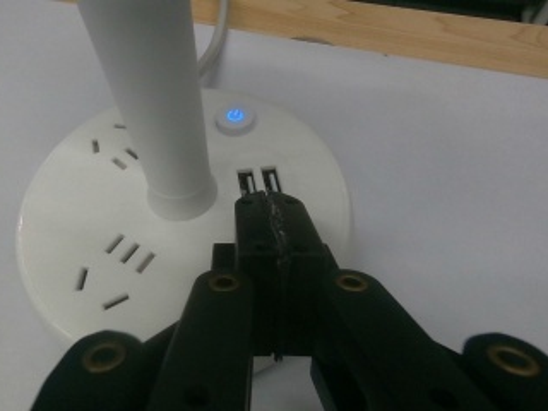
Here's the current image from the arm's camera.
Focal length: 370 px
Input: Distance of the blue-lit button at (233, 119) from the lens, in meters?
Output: The depth is 0.148 m.
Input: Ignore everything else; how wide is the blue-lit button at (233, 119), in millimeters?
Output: Something like 15 mm.
